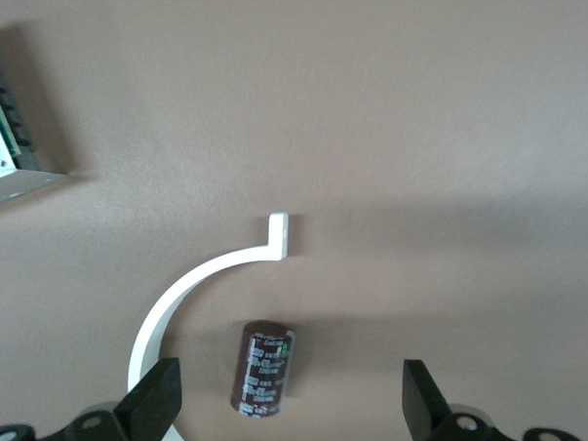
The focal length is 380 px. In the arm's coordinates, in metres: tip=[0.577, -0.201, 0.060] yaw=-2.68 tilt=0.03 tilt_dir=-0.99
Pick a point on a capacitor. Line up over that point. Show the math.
Capacitor: at (267, 341)
Where the gripper would land: (299, 331)
Gap right in the picture ≈ -0.016 m
Gap up in the picture ≈ 0.002 m
Picture right, in the arm's axes = (cos(yaw), sin(yaw)) = (cos(-2.68), sin(-2.68)) = (-0.895, -0.445)
Picture up, in the arm's axes = (-sin(yaw), cos(yaw)) = (0.445, -0.895)
Move = gap right × picture right + gap up × picture up = -0.016 × (-0.895, -0.445) + 0.002 × (0.445, -0.895) = (0.015, 0.005) m
Goal = tip + move = (0.577, -0.201) + (0.015, 0.005) = (0.592, -0.196) m
Length of the move = √(0.015² + 0.005²) = 0.016 m
Already lined up (within 0.02 m)? 0.016 < 0.02, so yes
